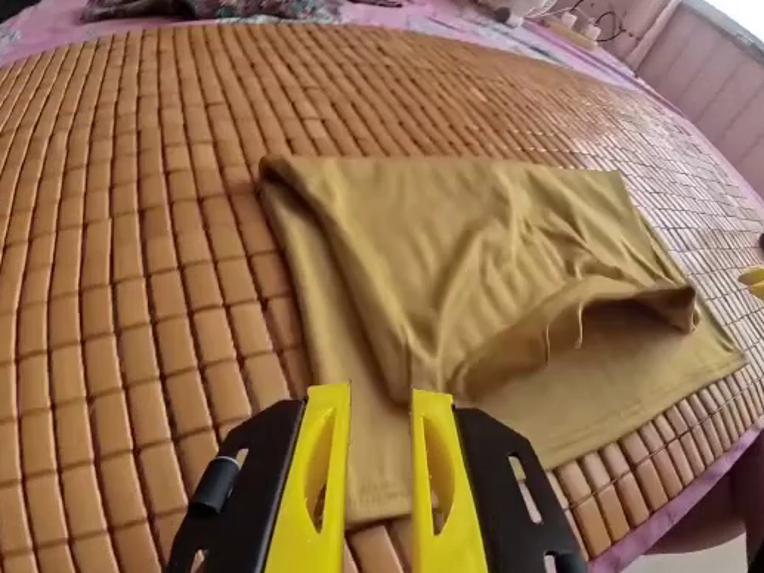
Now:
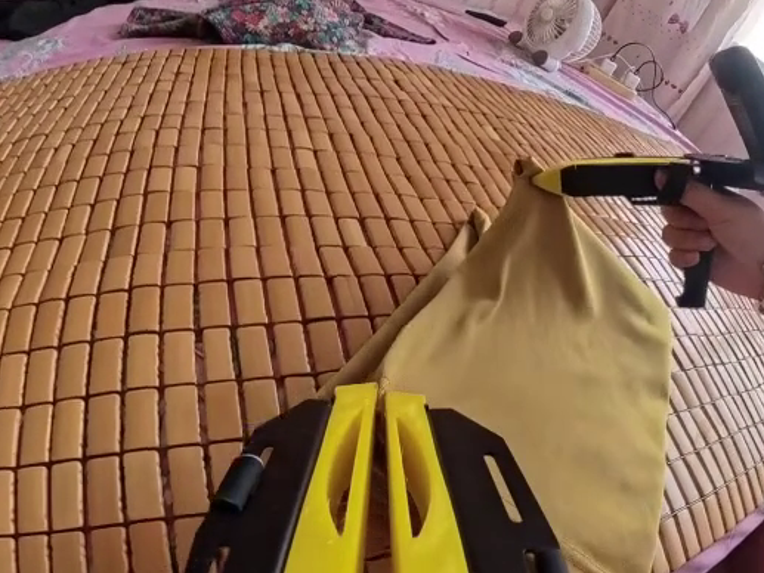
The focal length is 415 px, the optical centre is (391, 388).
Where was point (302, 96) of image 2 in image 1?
[293, 67]
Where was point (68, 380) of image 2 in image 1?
[135, 364]
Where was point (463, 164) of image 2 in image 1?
[460, 126]
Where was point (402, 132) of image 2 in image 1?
[397, 97]
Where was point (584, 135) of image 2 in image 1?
[558, 90]
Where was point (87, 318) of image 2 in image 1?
[140, 300]
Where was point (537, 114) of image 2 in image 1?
[513, 72]
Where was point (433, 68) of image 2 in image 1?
[408, 32]
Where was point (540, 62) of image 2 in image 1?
[503, 19]
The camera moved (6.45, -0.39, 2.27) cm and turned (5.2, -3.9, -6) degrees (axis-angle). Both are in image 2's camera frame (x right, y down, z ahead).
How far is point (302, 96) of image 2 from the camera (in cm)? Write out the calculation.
Same point in image 1: (293, 67)
Lens distortion: too large to triangulate
Estimated depth: about 47.9 cm
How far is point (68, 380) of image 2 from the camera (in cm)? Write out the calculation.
Same point in image 1: (135, 364)
Lens distortion: too large to triangulate
Estimated depth: about 21.9 cm
